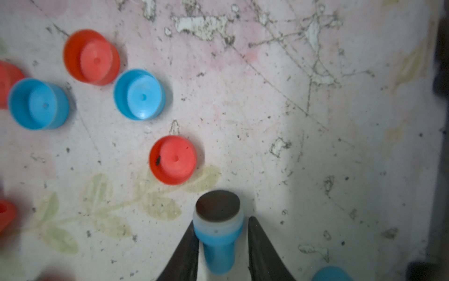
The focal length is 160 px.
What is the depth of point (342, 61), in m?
0.093
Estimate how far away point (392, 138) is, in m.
0.096
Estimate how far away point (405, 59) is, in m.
0.093
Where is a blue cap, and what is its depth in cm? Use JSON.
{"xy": [140, 94], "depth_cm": 9.2}
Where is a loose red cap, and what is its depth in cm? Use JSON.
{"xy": [173, 159], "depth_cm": 9.3}
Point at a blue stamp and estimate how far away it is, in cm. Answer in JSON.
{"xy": [219, 233], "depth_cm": 7.4}
